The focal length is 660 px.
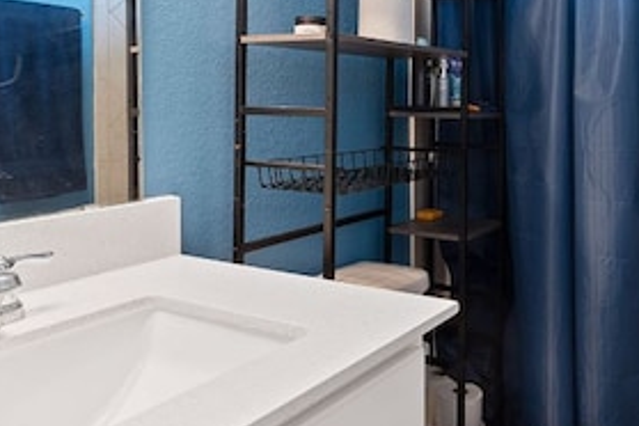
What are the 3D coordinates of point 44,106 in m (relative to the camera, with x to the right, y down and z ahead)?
(-0.42, -0.17, 1.09)

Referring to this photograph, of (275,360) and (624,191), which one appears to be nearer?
(275,360)

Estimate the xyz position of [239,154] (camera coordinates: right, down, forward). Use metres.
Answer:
(-0.15, -0.12, 1.34)

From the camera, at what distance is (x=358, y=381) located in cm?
82

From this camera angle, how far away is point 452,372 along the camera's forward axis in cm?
191

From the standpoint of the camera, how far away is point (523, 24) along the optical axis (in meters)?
1.69

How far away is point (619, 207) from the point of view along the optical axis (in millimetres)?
1571

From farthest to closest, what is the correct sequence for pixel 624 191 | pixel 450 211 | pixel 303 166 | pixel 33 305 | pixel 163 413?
pixel 450 211, pixel 624 191, pixel 303 166, pixel 33 305, pixel 163 413

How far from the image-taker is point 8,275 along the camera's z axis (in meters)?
0.90

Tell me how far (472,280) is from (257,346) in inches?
43.1

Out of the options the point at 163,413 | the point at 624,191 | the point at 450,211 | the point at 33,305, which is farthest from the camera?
the point at 450,211

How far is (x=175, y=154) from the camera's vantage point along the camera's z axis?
1277 mm

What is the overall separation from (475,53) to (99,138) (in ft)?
3.54

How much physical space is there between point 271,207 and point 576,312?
2.75 feet

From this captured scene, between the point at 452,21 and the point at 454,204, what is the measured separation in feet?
1.76

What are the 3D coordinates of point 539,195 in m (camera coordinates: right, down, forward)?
(0.59, -0.05, 1.71)

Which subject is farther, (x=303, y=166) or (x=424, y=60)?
(x=424, y=60)

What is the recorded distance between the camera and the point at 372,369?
85 centimetres

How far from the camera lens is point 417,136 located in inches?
76.1

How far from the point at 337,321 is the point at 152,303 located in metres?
0.29

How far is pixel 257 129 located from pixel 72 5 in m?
0.45

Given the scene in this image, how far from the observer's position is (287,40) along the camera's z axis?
1212 mm

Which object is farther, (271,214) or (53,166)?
(271,214)
